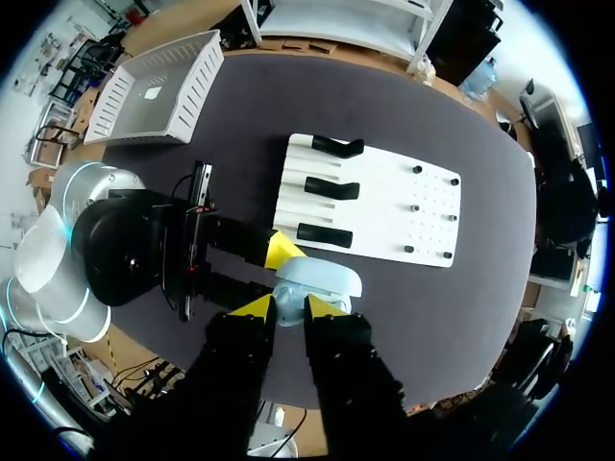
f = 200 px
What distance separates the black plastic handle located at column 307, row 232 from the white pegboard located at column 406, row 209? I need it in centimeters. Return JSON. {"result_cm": 15.3}
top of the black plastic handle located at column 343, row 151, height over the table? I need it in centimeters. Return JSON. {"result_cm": 4.4}
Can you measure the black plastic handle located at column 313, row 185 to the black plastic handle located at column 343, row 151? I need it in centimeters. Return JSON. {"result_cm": 6.5}
